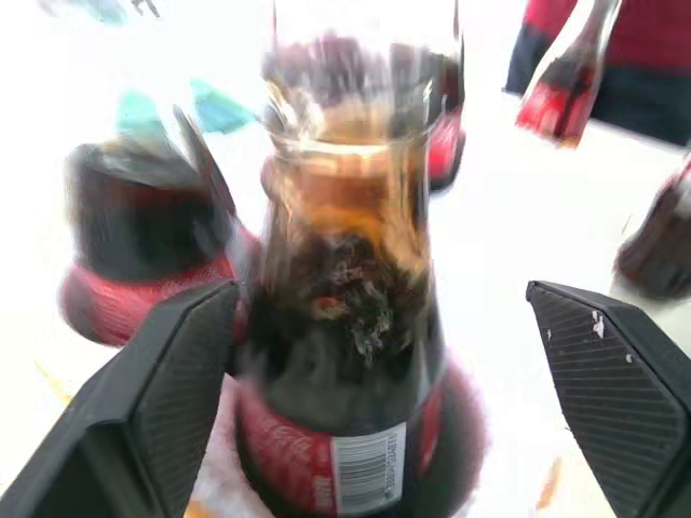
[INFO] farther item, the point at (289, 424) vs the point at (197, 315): the point at (289, 424)
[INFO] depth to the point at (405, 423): 100 millimetres
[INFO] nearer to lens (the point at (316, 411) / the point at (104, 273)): the point at (316, 411)
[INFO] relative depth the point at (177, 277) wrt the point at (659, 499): 60 millimetres
